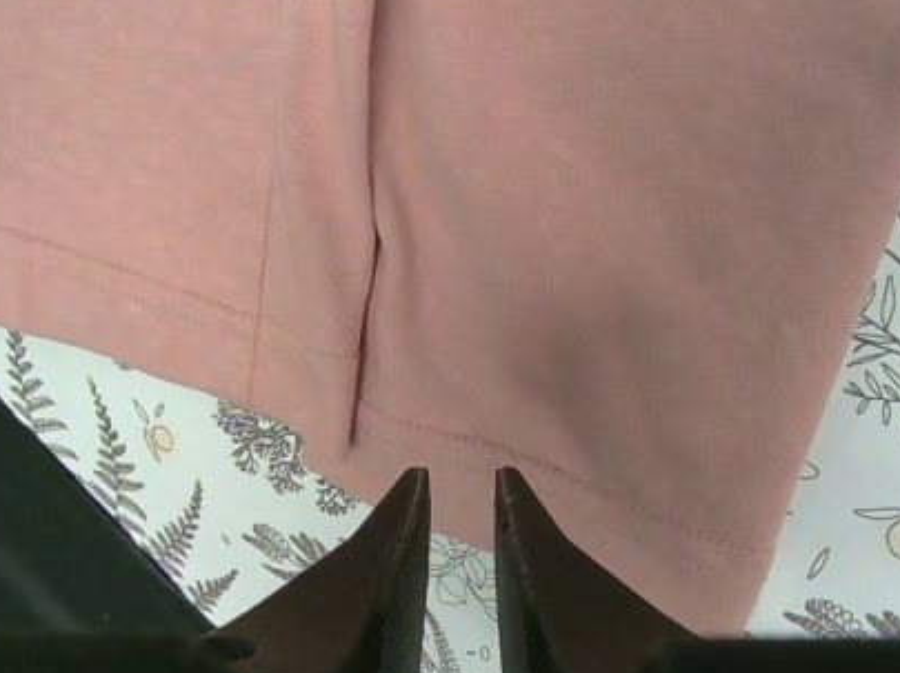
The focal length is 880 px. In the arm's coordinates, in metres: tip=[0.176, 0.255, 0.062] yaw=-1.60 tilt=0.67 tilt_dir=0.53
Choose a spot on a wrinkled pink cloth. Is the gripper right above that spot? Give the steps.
Wrinkled pink cloth: at (478, 152)
Going straight down, the gripper lands at: (543, 402)
Error right in the picture ≈ -0.015 m
Error up in the picture ≈ 0.053 m
Picture right, in the arm's axes = (cos(yaw), sin(yaw)) = (cos(-1.60), sin(-1.60)) = (-0.029, -1.000)
Picture up, in the arm's axes = (-sin(yaw), cos(yaw)) = (1.000, -0.029)
Move = error right * picture right + error up * picture up = -0.015 * (-0.029, -1.000) + 0.053 * (1.000, -0.029) = (0.053, 0.013) m
New position = tip + move = (0.176, 0.255) + (0.053, 0.013) = (0.229, 0.268) m
Distance to move = sqrt(0.053^2 + 0.013^2) = 0.055 m
Lined up (within 0.02 m)? 0.055 >= 0.02, so no
